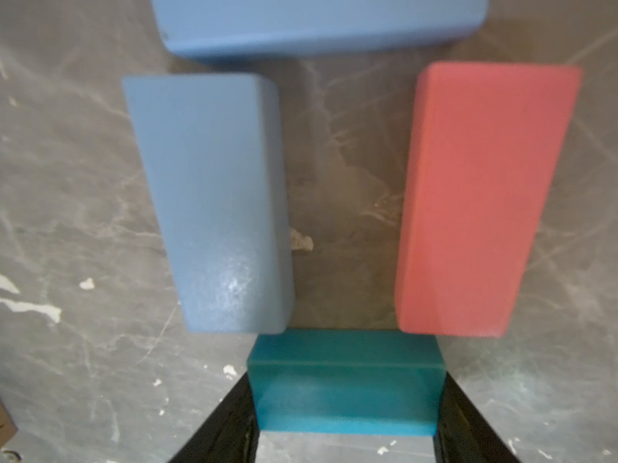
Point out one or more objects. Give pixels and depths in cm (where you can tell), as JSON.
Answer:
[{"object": "teal block", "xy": [346, 401], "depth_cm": 7.8}, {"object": "pinkish-red block", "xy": [479, 200]}]

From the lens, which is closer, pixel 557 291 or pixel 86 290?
pixel 557 291

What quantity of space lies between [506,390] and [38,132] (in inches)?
6.43

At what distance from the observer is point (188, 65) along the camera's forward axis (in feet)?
0.221

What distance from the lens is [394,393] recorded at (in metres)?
0.075

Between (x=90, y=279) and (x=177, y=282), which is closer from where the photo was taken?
(x=177, y=282)

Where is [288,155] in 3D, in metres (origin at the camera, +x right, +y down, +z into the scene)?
(-0.005, -0.019, 0.071)

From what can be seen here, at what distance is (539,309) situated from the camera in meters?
0.074

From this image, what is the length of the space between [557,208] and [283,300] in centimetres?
7.9

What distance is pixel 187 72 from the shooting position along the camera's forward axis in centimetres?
6.8

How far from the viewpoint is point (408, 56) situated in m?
0.058

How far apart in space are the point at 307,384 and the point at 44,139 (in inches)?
3.80

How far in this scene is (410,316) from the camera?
0.214 feet

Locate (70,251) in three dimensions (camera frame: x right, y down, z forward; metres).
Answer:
(-0.074, 0.006, 0.092)

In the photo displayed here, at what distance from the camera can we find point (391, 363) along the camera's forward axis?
7.4 centimetres

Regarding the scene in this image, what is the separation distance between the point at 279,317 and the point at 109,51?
0.074m

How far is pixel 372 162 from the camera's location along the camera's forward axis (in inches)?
2.66
